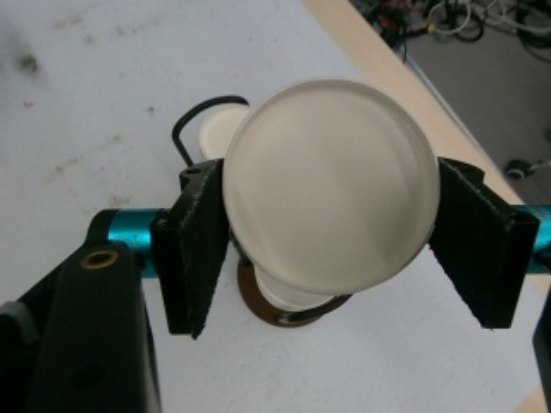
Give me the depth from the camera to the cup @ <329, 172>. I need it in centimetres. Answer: About 10 centimeters
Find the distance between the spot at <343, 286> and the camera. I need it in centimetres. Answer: About 10 centimeters
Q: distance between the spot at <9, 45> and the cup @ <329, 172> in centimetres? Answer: About 53 centimeters
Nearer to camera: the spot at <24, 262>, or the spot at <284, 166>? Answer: The spot at <284, 166>
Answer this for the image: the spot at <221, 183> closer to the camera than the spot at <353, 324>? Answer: Yes
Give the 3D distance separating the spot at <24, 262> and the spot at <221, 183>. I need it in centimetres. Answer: About 38 centimeters
